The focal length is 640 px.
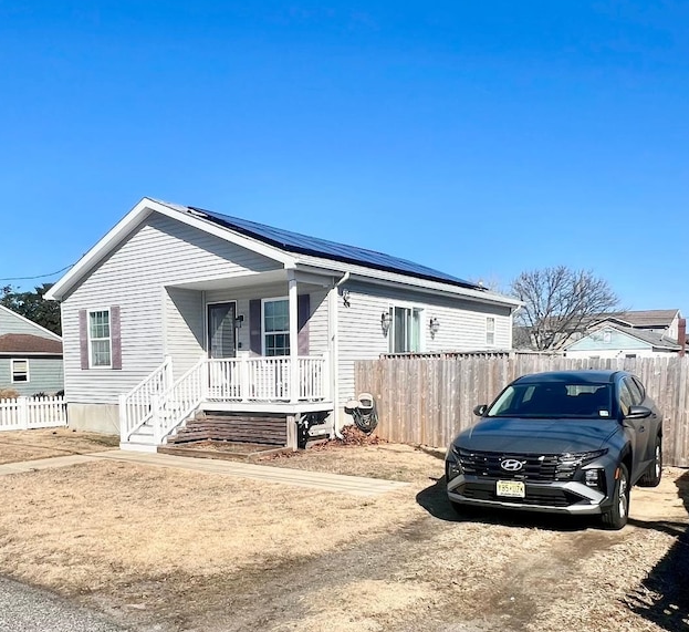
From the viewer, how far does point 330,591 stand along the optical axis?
4843 millimetres

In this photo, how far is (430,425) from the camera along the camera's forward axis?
13102 mm

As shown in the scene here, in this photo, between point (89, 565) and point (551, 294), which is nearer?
point (89, 565)

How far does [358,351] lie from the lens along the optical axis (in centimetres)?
1451

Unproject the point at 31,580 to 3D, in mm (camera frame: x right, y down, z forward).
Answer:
(-2580, 2179, 5274)

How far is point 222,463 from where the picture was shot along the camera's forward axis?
11390 mm

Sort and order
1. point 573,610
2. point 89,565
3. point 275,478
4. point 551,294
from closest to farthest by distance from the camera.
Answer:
point 573,610
point 89,565
point 275,478
point 551,294

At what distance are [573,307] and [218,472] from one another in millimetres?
38042

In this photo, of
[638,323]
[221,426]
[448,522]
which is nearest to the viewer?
[448,522]

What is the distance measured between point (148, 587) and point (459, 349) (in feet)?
46.2

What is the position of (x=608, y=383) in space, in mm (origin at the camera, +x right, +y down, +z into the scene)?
(3208, 819, 7779)

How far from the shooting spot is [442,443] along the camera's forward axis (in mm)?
12861

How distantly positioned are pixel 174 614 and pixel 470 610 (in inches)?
81.4

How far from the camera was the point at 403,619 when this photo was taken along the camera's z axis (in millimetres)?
4278

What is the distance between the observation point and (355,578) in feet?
16.9

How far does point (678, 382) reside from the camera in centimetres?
1059

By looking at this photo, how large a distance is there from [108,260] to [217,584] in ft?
44.2

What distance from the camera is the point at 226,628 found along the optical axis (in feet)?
13.9

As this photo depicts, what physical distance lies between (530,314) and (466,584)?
41.9 meters

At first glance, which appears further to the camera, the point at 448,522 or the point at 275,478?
the point at 275,478

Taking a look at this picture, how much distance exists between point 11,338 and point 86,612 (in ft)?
121

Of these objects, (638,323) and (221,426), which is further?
(638,323)

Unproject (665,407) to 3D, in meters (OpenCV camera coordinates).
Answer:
(5.34, 1.53, 10.67)
